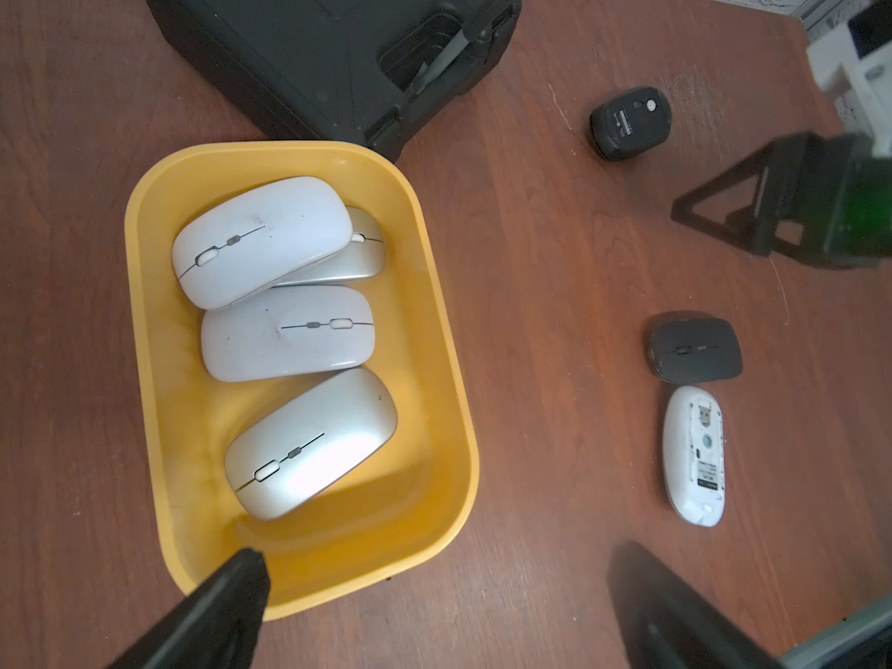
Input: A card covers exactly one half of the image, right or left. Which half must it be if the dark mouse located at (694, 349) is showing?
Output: left
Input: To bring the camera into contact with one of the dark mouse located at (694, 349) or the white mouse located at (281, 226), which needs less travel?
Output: the white mouse
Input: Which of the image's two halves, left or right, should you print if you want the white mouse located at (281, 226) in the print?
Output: left
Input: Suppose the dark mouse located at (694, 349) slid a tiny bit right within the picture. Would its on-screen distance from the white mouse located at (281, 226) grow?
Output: yes
